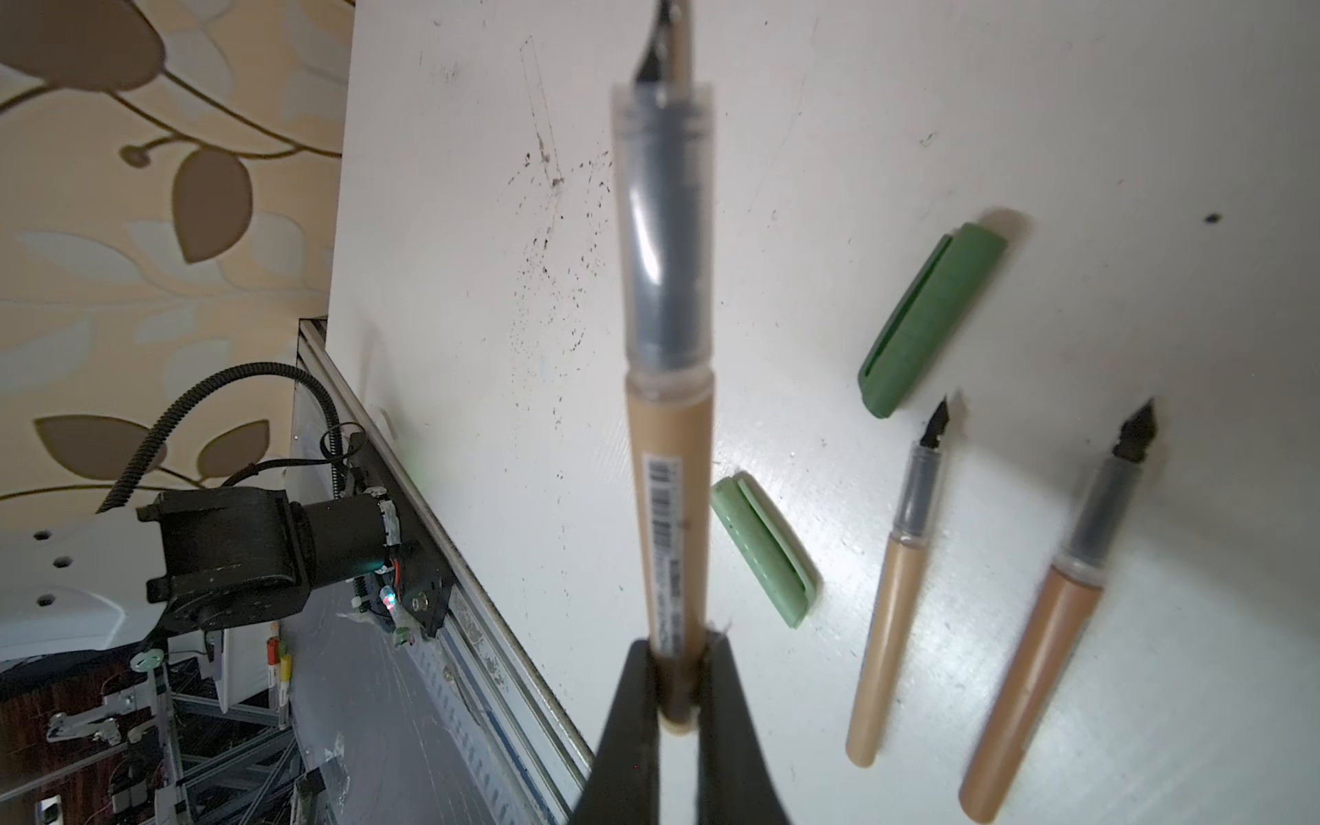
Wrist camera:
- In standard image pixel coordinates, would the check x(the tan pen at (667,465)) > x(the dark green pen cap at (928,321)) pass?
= no
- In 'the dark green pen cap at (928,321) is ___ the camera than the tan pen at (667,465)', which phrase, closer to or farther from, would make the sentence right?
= farther from
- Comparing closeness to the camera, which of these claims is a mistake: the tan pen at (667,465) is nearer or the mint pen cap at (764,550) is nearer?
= the mint pen cap is nearer
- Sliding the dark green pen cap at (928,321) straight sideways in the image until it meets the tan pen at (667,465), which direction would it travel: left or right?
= left
